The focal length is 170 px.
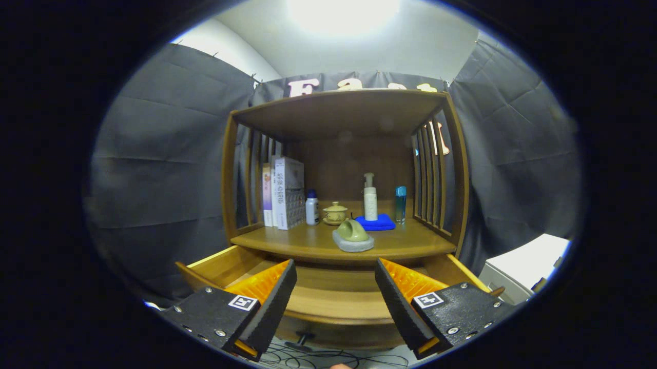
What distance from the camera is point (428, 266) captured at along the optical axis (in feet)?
1.124

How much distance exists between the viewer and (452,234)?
279mm

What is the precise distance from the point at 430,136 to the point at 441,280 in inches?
16.43

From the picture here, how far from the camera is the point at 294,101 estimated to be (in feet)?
1.085

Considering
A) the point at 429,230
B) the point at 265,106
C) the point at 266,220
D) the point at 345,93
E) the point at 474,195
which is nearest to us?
the point at 345,93

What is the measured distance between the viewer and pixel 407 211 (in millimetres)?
607

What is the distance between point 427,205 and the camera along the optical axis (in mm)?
454

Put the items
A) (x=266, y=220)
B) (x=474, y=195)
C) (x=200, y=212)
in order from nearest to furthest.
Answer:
1. (x=266, y=220)
2. (x=200, y=212)
3. (x=474, y=195)

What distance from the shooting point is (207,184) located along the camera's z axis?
2.568 feet

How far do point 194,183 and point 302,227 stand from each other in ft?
2.397

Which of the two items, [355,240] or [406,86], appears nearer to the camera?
[355,240]

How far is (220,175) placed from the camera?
2.877 ft

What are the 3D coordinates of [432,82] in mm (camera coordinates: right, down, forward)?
(941, -1191, 1039)

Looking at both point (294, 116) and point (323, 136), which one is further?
point (323, 136)

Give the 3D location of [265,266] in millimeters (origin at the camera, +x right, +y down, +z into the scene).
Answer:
(-200, 252, 418)

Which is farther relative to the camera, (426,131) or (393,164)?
(393,164)

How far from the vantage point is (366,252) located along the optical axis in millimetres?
304

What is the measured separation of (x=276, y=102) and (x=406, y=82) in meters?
1.457

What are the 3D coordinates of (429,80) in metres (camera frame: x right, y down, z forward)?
(0.919, -1.222, 1.047)

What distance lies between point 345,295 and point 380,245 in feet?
0.483

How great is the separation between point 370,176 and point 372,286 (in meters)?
0.401

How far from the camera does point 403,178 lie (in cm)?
61.1

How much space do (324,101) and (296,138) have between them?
305mm
